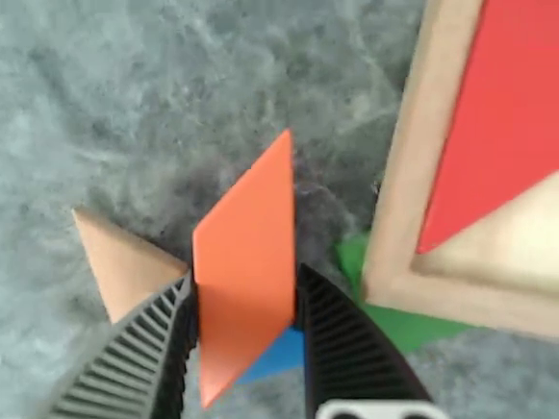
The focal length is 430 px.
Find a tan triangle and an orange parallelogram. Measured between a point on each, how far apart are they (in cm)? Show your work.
Tan triangle: at (130, 268), depth ≈ 12.0 cm
Orange parallelogram: at (243, 240), depth ≈ 11.4 cm
Gap across the image ≈ 3.2 cm
Depth gap = 12.0 - 11.4 = 0.6 cm
Total distance = sqrt(gap across the image^2 + depth gap^2) = sqrt(3.2^2 + 0.6^2) = 3.3 cm
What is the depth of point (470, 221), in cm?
10.7
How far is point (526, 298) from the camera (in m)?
0.112
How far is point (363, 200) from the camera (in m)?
0.125
